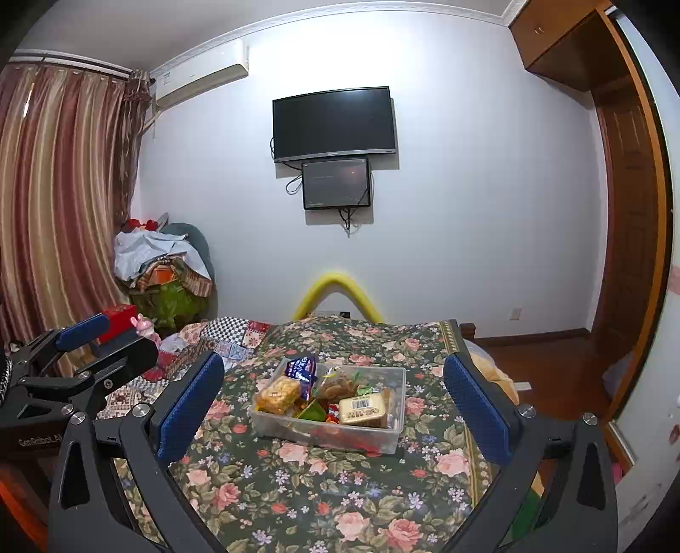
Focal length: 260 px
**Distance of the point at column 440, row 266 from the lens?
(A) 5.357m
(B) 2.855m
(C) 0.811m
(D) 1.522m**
(D)

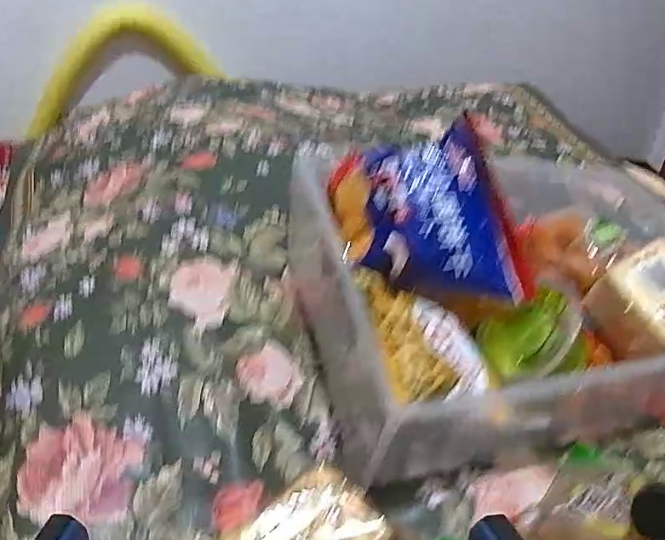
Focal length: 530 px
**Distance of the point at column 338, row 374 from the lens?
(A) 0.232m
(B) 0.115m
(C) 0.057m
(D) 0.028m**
(A)

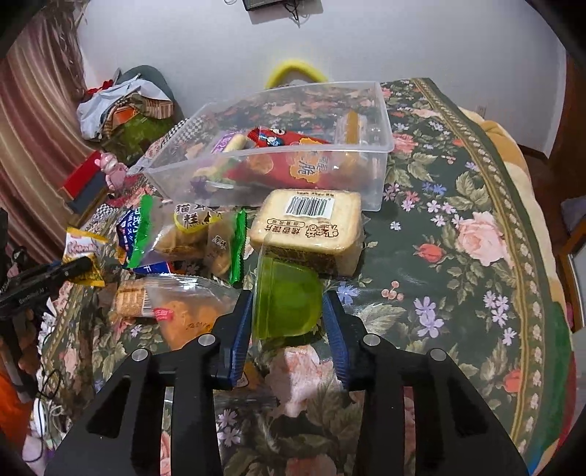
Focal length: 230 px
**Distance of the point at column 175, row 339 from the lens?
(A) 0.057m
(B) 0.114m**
(B)

